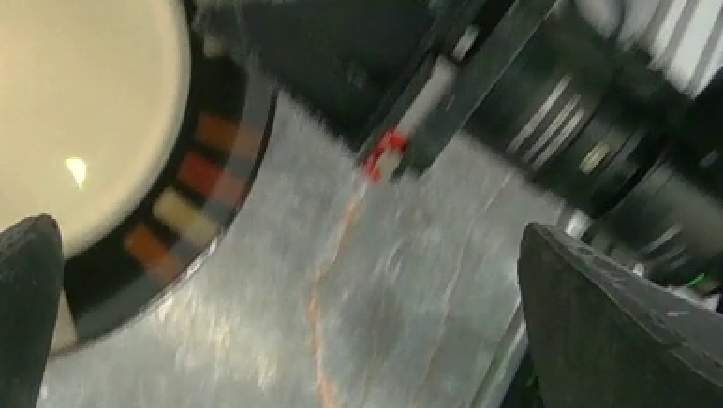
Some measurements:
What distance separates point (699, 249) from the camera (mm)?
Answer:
Point (699, 249) sits about 273 millimeters away.
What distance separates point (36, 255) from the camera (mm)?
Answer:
Point (36, 255) sits about 131 millimeters away.
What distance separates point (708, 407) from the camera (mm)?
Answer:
Point (708, 407) sits about 84 millimeters away.
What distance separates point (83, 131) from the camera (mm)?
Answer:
Point (83, 131) sits about 305 millimeters away.
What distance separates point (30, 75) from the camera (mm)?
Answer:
Point (30, 75) sits about 297 millimeters away.
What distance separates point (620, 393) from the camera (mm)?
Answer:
Point (620, 393) sits about 106 millimeters away.
